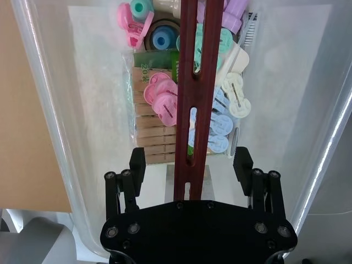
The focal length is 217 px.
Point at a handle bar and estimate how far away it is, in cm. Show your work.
Pixel: (194, 82)
Endpoints: (177, 99), (212, 100)
Size in pixels = sqrt((212 - 177)**2 + (100 - 99)**2) = 35 px
Real size ~ 2.1 cm
Distance = focal length * real size / size in pixels = 217 * 2.1 / 35 = 13.0 cm
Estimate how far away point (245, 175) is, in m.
0.157
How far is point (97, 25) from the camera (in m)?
0.249
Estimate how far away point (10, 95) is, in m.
0.350
